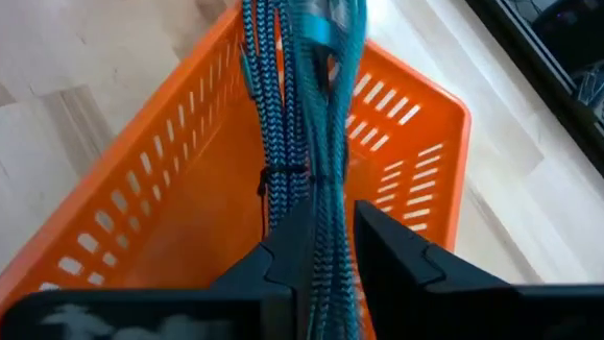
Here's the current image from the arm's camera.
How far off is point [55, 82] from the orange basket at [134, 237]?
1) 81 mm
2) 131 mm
1)

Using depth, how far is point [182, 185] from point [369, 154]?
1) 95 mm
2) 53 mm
1)

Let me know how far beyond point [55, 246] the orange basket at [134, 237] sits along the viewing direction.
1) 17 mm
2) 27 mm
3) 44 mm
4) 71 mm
3)

